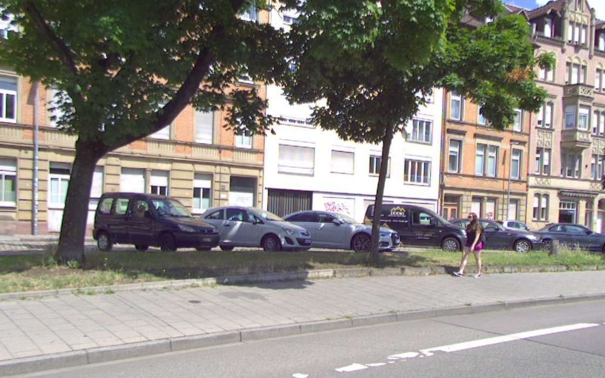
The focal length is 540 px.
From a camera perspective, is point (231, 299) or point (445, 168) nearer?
point (231, 299)

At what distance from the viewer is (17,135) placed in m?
23.8

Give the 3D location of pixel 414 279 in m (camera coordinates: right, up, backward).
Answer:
(2.58, -2.01, -12.35)

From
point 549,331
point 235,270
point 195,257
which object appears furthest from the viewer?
point 195,257

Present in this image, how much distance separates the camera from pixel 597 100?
4590 cm

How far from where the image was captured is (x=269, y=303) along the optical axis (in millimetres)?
8639

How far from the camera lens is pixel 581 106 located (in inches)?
1724

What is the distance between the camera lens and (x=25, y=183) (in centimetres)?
2391

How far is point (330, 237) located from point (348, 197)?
614 inches

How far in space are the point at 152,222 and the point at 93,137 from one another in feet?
16.9

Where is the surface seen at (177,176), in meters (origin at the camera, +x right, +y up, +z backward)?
(-6.39, 0.61, -27.63)

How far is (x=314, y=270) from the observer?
11.8 metres

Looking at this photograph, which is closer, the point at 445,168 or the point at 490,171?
the point at 445,168

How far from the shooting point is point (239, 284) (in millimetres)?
10172

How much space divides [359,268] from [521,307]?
364 centimetres

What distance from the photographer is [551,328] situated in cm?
827

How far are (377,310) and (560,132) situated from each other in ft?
134

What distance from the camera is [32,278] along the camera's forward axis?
28.8ft

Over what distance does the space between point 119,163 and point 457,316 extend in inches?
815

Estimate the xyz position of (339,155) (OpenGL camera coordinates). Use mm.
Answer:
(2242, 1939, -33104)

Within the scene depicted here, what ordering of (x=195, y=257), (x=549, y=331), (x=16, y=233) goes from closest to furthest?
(x=549, y=331) → (x=195, y=257) → (x=16, y=233)

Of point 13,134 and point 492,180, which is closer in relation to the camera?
point 13,134

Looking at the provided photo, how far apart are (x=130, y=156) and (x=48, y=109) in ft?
57.4
